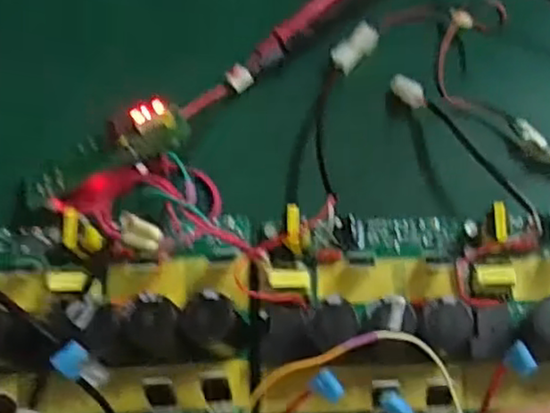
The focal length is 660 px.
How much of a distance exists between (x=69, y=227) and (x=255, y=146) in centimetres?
12.6

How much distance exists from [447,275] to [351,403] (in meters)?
0.10

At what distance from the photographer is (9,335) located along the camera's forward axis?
0.37 meters

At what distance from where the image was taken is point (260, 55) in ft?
1.53

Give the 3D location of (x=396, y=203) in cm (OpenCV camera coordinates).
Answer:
(8.1, -0.1, 43.0)

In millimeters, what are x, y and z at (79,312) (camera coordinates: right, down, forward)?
(-102, 58, 367)

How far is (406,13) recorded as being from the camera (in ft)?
1.51

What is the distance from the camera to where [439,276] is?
396 mm

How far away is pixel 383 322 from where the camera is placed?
1.126ft

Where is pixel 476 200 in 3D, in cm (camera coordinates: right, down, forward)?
(13.0, -0.4, 41.0)

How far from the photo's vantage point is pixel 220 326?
0.36 metres

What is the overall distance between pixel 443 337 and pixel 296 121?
7.27 inches

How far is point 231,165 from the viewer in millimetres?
447

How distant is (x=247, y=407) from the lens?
38.4cm

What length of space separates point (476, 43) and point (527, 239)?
0.15m

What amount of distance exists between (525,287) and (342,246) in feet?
0.39

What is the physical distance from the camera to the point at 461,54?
0.46 m
